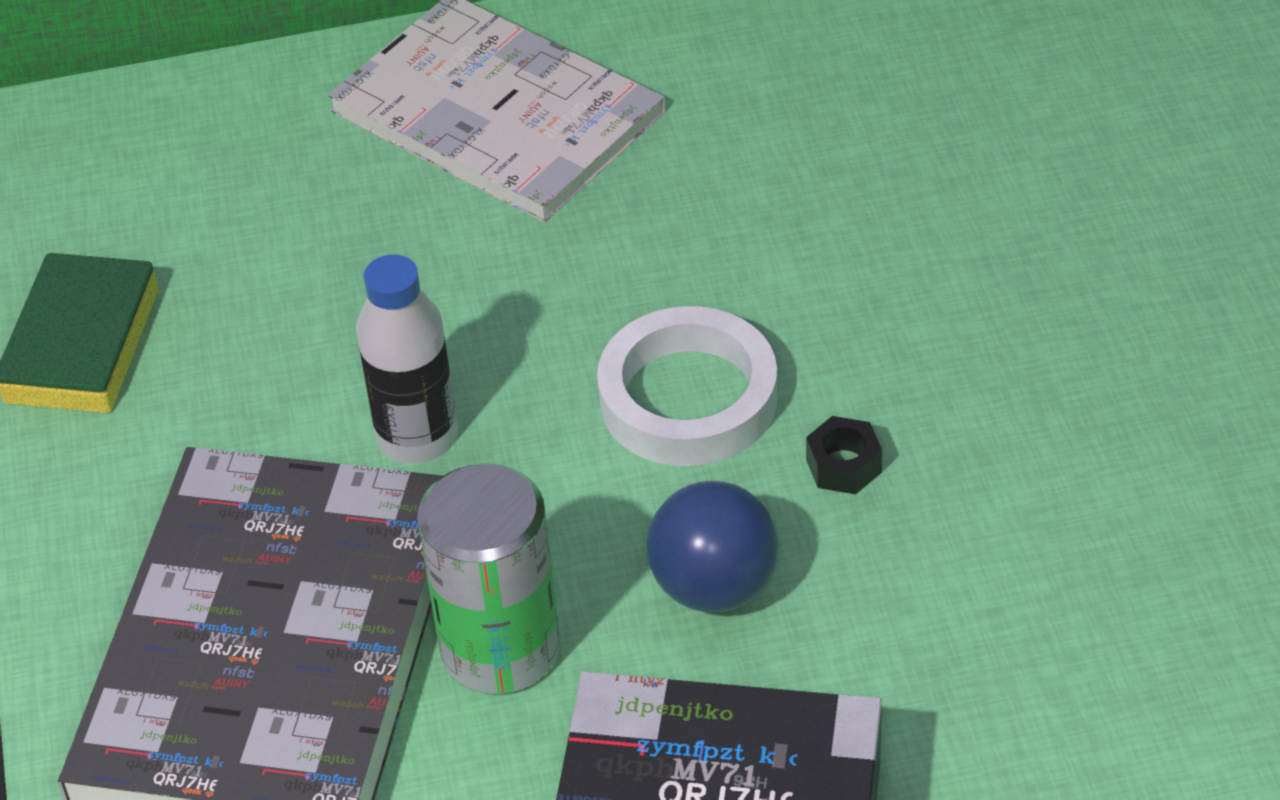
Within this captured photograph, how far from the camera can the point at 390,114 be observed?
1837 millimetres

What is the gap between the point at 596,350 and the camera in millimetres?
1709

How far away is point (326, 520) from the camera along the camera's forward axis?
159.2cm

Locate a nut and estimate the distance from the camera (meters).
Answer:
(843, 440), 1.640 meters

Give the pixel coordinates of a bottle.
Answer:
(405, 364)

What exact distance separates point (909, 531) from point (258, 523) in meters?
0.365

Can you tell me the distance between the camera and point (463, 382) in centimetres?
169.7

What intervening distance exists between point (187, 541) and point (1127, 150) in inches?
25.37

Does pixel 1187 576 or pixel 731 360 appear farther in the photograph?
pixel 731 360

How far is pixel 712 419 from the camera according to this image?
1635 mm

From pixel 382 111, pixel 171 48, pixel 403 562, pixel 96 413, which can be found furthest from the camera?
pixel 171 48

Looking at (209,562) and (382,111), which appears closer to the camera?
(209,562)

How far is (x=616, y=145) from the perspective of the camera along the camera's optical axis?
181.8 centimetres

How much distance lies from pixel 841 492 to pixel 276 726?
0.352 meters

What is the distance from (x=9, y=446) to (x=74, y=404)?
4.5cm

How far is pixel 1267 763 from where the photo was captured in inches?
58.59

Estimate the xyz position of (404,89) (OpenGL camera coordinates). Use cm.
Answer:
(-15.3, 20.2, -185.3)

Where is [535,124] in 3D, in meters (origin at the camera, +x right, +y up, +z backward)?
(-0.067, 0.176, -1.824)

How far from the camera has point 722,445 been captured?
163.7cm
